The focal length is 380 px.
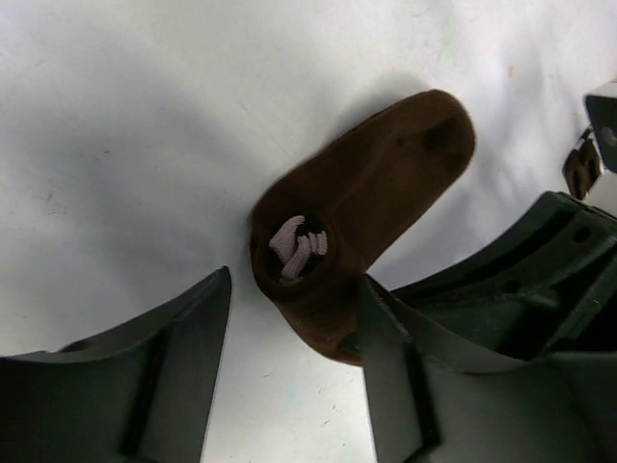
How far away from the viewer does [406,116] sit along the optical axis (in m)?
0.166

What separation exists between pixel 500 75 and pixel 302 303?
172 mm

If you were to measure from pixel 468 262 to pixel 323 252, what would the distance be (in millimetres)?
79

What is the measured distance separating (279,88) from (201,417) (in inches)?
4.47

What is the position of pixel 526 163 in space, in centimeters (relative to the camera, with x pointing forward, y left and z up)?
(27.1, -15.9, 5.1)

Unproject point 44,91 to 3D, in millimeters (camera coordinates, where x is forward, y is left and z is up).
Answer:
(101, 71, 39)

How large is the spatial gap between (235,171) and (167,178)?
0.025 m

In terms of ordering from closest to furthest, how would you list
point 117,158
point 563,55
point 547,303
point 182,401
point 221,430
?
point 182,401 < point 117,158 < point 547,303 < point 221,430 < point 563,55

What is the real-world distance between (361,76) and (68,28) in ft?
0.342

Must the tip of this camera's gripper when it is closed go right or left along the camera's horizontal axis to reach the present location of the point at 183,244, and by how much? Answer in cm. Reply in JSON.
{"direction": "left", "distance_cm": 4.1}

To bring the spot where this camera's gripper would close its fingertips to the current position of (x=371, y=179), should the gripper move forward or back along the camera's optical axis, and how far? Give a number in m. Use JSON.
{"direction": "forward", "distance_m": 0.028}

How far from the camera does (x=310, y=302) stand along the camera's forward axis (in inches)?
5.95

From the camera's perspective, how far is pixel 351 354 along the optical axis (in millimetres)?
187

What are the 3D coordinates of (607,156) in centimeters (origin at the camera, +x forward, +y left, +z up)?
(17.8, -14.3, 3.7)

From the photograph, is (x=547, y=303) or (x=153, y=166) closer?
(x=153, y=166)

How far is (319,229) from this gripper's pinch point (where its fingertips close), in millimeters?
24

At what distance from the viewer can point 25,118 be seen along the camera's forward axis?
101 mm

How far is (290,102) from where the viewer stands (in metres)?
0.144

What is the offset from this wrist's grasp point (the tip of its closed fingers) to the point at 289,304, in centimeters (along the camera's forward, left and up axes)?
(0.1, 0.1, -1.0)

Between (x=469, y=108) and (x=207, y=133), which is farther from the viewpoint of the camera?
(x=469, y=108)

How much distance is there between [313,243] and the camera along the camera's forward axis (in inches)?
6.09

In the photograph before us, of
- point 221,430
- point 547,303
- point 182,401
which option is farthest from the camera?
point 221,430

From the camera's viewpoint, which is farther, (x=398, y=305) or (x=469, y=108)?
(x=469, y=108)

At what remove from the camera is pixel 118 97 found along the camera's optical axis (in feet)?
0.364

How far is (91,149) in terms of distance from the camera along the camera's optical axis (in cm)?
11.3

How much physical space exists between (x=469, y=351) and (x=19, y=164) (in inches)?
4.88

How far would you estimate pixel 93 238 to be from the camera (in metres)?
0.124
